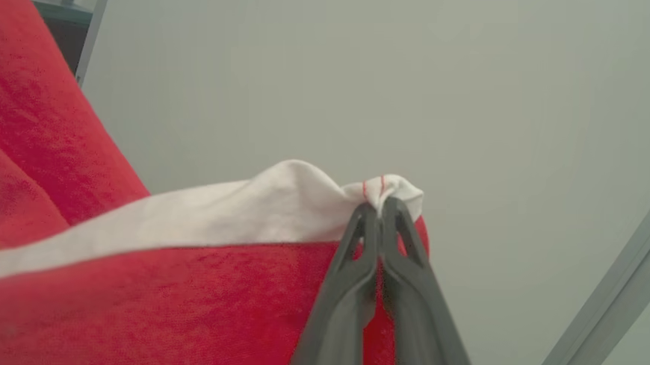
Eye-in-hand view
the camera and the spot at pixel column 548, row 129 more than 0.35 m apart? (yes/no)
Answer: Yes.
whats closer to the camera the spot at pixel column 578, row 128 or the spot at pixel column 459, row 279
Answer: The spot at pixel column 578, row 128.
Let me know the depth of the spot at pixel column 613, row 231. Answer in meters.
Answer: 0.446 m.
For this image, is the spot at pixel column 616, row 328 less than 1 m away from the camera? (yes/no)
Answer: Yes.
